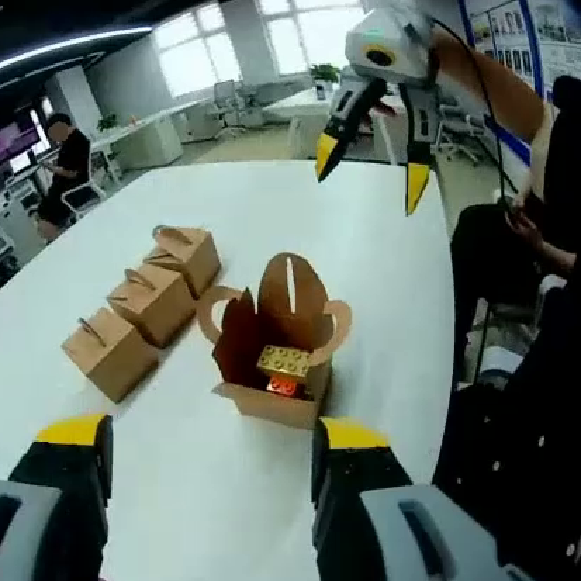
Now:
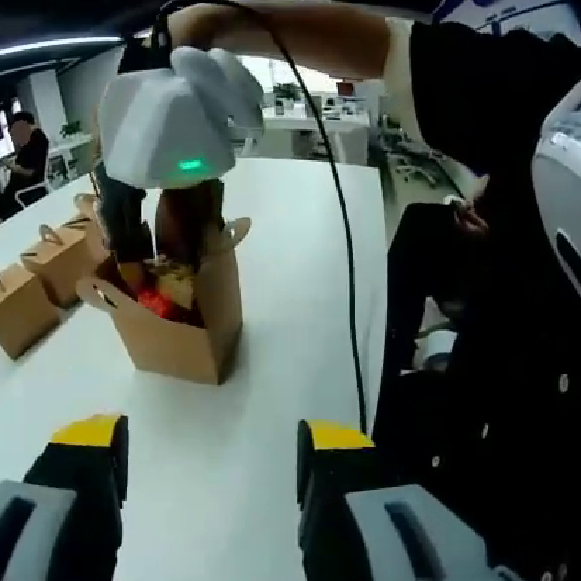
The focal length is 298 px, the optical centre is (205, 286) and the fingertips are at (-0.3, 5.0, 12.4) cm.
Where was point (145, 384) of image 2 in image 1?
[246, 428]
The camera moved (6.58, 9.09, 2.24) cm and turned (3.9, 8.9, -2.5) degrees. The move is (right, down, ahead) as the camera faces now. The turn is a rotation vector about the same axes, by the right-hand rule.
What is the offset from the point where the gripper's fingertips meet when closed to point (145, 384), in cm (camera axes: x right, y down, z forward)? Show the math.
Match in image 1: (246, 428)
Lens distortion: too large to triangulate
Estimated depth ~ 29.4 cm
Right of the camera ~ -6.2 cm
Down from the camera ~ 10.2 cm
From the fingertips = (right, down, depth) - fingertips = (-6.2, 10.2, 29.4) - (-0.3, 5.0, 12.4) = (-5.9, 5.2, 17.0) cm
Between the fingers? no
